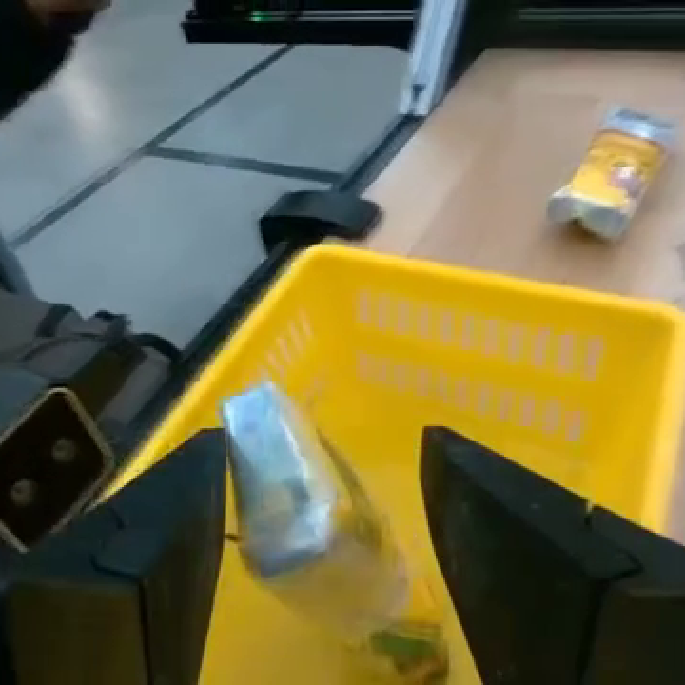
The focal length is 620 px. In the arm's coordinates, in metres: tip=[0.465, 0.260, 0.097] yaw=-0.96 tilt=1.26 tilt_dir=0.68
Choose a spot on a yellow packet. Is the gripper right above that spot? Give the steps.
Yellow packet: at (596, 200)
Going straight down, the gripper lands at: (371, 663)
Error right in the picture: about 0.120 m
Error up in the picture: about 0.168 m
Picture right, in the arm's axes = (cos(yaw), sin(yaw)) = (cos(-0.96), sin(-0.96)) = (0.574, -0.819)
Picture up, in the arm's axes = (-sin(yaw), cos(yaw)) = (0.819, 0.574)
Move = error right * picture right + error up * picture up = 0.120 * (0.574, -0.819) + 0.168 * (0.819, 0.574) = (0.206, -0.002) m
Goal = tip + move = (0.465, 0.260) + (0.206, -0.002) = (0.671, 0.258) m
Distance to move = sqrt(0.206^2 + (-0.002)^2) = 0.206 m
Lined up (within 0.02 m)? 0.206 >= 0.02, so no
